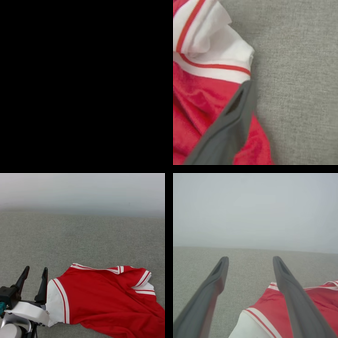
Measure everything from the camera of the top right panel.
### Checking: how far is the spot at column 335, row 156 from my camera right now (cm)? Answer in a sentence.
The range from the camera to the spot at column 335, row 156 is 14.3 cm.

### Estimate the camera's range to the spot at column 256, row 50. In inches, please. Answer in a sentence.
The spot at column 256, row 50 appears at a camera distance of 7.5 in.

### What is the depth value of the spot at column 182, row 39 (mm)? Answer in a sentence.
The distance from the camera to the spot at column 182, row 39 is 161 mm.

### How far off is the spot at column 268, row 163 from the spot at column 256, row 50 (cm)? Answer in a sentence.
The spot at column 256, row 50 and the spot at column 268, row 163 sit about 9.4 cm from each other.

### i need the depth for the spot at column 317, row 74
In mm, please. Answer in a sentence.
From where the picture was taken, the spot at column 317, row 74 is about 165 mm away.

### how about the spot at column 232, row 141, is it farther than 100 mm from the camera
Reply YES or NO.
NO

